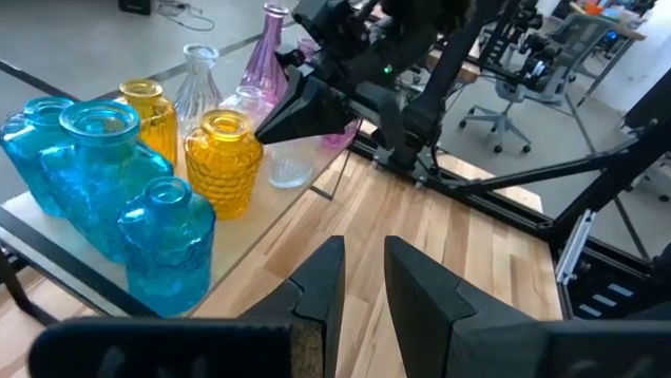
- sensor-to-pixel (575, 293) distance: 76 cm
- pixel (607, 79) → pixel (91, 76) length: 603 cm
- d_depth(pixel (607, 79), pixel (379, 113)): 449 cm
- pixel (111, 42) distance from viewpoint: 252 cm
